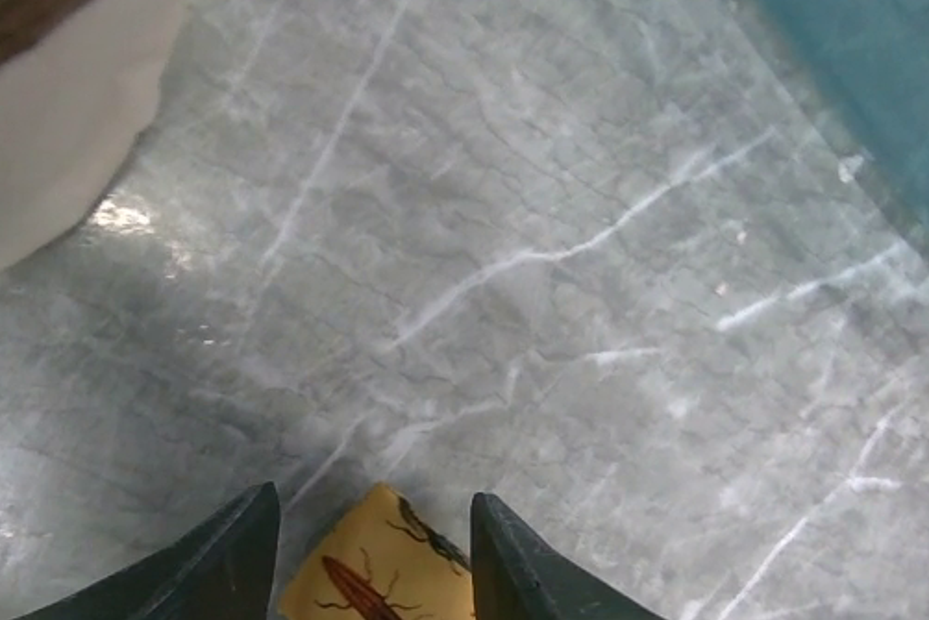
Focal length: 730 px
- How far are the pincers' tips from the cloth at (380, 593)?
- roughly 0.8 inches
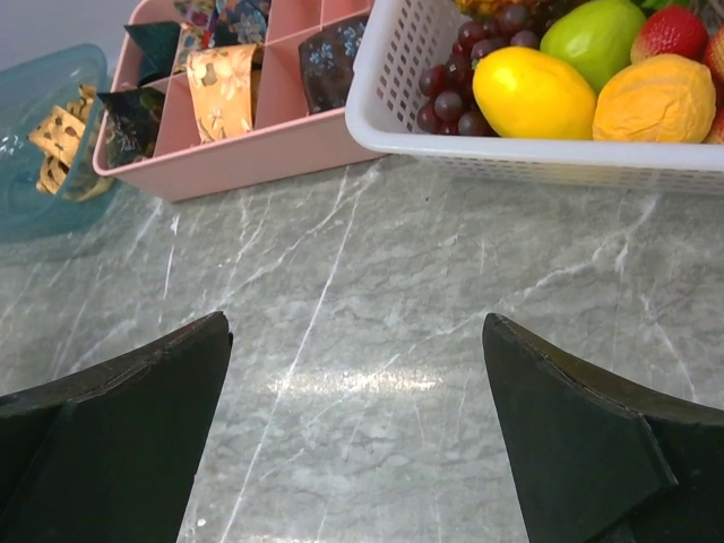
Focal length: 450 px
- How far are the pincers' tips from the pink tray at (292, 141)?
- roughly 10.5 inches
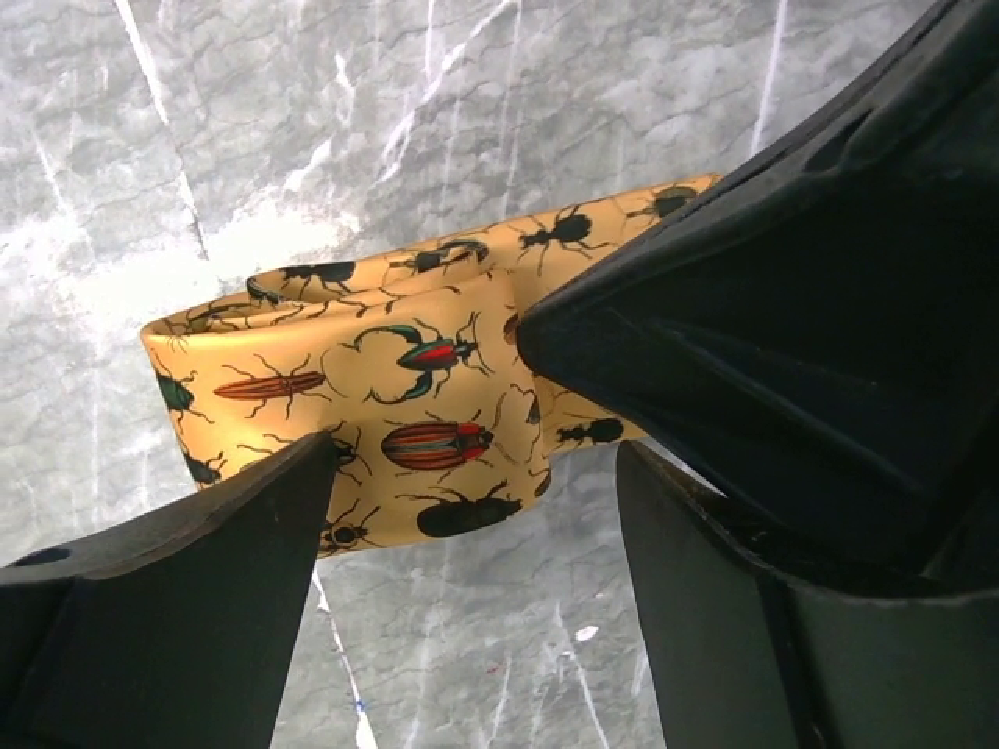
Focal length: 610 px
- How far are the pincers' tips from the necktie?
- roughly 1.3 inches
